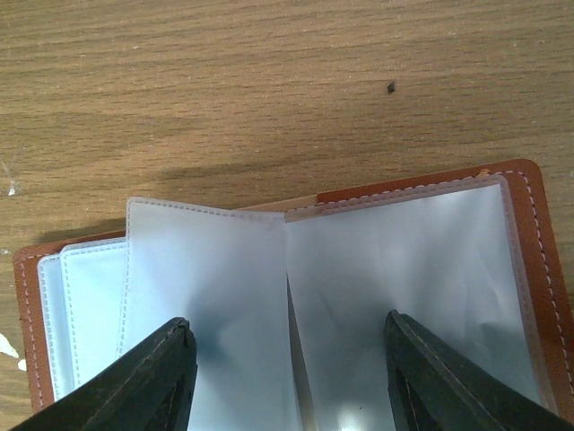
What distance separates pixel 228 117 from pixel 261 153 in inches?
0.62

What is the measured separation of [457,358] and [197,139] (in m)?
0.091

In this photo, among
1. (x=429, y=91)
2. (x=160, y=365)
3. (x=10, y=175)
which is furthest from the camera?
(x=10, y=175)

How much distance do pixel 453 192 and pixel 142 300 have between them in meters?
0.096

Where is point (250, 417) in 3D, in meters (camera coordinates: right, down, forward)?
(-0.011, 0.059, 0.102)

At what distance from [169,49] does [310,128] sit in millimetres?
53

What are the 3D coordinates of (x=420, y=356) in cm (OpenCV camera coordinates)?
(2.8, 3.0, 7.4)

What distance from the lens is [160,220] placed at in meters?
0.104

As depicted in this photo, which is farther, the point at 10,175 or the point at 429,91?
the point at 10,175

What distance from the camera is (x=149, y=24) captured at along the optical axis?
0.372ft

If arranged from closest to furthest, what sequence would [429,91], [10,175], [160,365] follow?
1. [160,365]
2. [429,91]
3. [10,175]

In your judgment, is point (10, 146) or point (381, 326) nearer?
point (381, 326)

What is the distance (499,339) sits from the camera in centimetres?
9.3

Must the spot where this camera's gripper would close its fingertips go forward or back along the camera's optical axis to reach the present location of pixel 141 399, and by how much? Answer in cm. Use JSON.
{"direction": "back", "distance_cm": 2.9}

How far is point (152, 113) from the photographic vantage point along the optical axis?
113 millimetres

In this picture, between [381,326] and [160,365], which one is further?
[381,326]

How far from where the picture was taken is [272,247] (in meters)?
0.102

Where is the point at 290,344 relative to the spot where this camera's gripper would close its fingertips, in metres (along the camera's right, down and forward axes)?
(0.000, 0.004, 0.005)

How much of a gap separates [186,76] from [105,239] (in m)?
0.059

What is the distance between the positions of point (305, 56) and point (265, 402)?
103mm

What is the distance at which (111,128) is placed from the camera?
4.55 inches

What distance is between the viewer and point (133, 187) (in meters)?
0.114

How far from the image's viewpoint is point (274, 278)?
101mm

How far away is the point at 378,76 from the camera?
100 mm

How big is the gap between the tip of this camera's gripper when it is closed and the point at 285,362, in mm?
11

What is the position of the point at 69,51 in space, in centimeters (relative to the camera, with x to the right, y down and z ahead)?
(-7.5, -5.6, 11.8)

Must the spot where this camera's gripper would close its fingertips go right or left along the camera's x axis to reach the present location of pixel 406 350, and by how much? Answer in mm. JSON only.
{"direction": "right", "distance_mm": 27}
